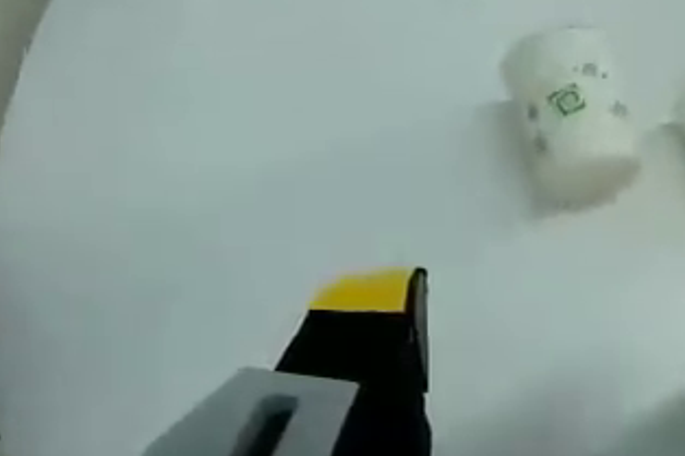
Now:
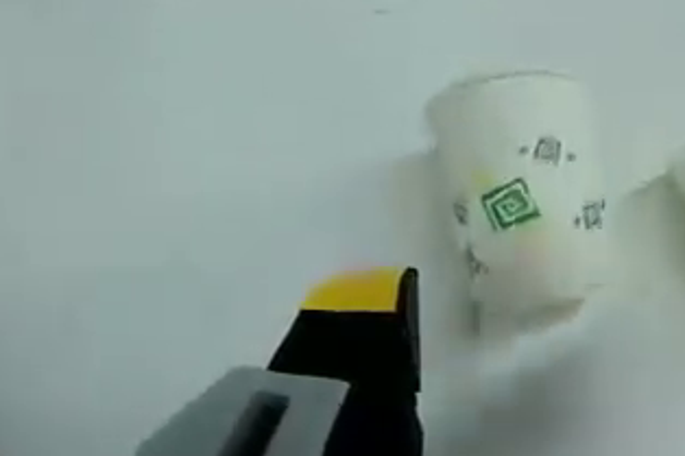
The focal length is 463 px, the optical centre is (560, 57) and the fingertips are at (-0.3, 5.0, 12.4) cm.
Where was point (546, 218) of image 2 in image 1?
[591, 108]
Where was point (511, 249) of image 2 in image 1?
[569, 130]
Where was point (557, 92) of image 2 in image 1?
[594, 41]
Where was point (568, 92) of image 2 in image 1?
[601, 42]
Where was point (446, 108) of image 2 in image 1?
[512, 58]
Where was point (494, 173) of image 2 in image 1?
[554, 85]
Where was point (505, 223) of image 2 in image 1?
[565, 112]
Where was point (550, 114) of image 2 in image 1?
[590, 52]
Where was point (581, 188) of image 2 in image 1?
[614, 94]
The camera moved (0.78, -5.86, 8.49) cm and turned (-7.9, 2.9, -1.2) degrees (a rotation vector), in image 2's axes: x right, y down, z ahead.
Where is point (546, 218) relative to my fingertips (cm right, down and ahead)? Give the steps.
Match in image 1: (591, 108)
Lens distortion: small
Without the rotation = (591, 108) rotated by (7.9, -2.9, 1.2) degrees = (567, 44)
Disparity in y = 44 - 218 = -174 px
Pixels from centre = 44 - 57 = -13 px
Depth = (focal length × move down - pixels from centre × move ahead) / disparity = (463 × (-5.86) - (-13) × 8.49) / (-174) = (-2713.18 - (-110.37)) / (-174) = -2602.81 / (-174) = 15.0 cm
Right of the camera ≈ -0.5 cm
Down from the camera ≈ 5.4 cm
Offset = (right, down, depth) - fingertips = (-0.5, 5.4, 15.0) - (-0.3, 5.0, 12.4) = (-0.2, 0.4, 2.6) cm
Between the fingers? no
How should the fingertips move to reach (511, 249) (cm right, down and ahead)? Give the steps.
Match in image 1: (569, 130)
Lens distortion: small
Without the rotation = (569, 130) rotated by (7.9, -2.9, 1.2) degrees = (545, 65)
Disparity in y = 65 - 249 = -184 px
Pixels from centre = 65 - 57 = 8 px
Depth = (focal length × move down - pixels from centre × move ahead) / disparity = (463 × (-5.86) - 8 × 8.49) / (-184) = (-2713.18 - 67.92) / (-184) = -2781.1 / (-184) = 15.1 cm
Right of the camera ≈ -1.7 cm
Down from the camera ≈ 6.7 cm
Offset = (right, down, depth) - fingertips = (-1.7, 6.7, 15.1) - (-0.3, 5.0, 12.4) = (-1.4, 1.7, 2.7) cm
Between the fingers? no
